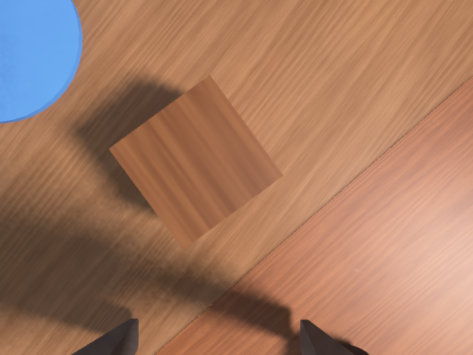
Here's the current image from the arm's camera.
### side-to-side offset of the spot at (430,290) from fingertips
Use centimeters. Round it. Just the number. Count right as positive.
11

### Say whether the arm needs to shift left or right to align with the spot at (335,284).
right

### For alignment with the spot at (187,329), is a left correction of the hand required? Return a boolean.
true

